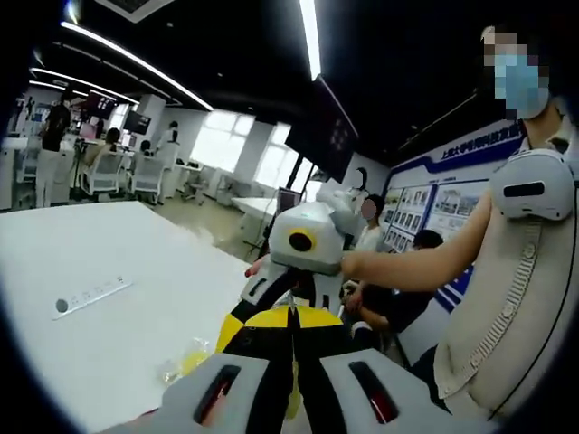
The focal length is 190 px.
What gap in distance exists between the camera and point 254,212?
6.918 ft

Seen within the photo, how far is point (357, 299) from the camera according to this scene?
38.29 inches

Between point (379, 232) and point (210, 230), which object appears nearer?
point (379, 232)

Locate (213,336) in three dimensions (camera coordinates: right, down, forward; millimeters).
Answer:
(-181, 272, 349)

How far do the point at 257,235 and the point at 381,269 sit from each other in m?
2.980

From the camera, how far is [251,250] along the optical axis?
9.625 feet

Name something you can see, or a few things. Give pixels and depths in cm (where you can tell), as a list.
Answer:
- table [136, 253]: 47.3 cm
- grey strip [90, 297]

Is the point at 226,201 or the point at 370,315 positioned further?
the point at 226,201

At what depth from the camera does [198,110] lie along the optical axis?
4830 millimetres

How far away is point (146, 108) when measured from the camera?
3.924 meters

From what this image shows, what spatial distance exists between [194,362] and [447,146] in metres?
3.062

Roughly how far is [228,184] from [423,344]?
503.8 cm

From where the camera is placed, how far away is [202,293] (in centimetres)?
47.9

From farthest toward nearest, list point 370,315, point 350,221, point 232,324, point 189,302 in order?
1. point 370,315
2. point 189,302
3. point 350,221
4. point 232,324

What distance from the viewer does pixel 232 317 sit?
16.5 cm

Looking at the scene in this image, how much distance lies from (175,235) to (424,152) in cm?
357.8

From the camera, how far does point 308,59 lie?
62.60 inches

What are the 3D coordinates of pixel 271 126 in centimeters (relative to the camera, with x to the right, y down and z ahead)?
(-58.3, -248.4, 478.3)
